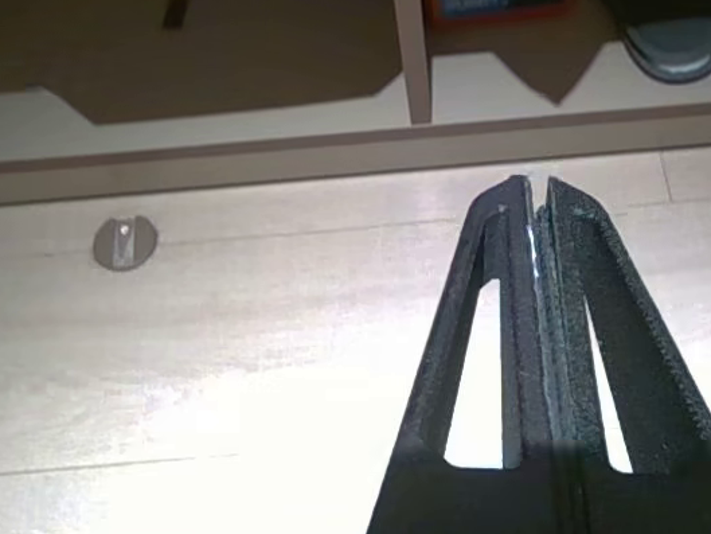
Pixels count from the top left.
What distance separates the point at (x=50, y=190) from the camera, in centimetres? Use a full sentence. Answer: The camera sees the point at (x=50, y=190) at a depth of 83 centimetres.
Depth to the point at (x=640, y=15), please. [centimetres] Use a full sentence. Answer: In camera coordinates, the point at (x=640, y=15) has a depth of 73 centimetres.
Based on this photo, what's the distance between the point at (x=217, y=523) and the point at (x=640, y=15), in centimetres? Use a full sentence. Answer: A straight line from the point at (x=217, y=523) to the point at (x=640, y=15) would be 55 centimetres long.
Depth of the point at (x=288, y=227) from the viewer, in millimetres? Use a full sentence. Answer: The point at (x=288, y=227) sits 813 millimetres from the camera.
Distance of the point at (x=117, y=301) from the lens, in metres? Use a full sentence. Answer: The distance between the lens and the point at (x=117, y=301) is 0.80 metres.
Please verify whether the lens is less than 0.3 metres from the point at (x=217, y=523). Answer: No.
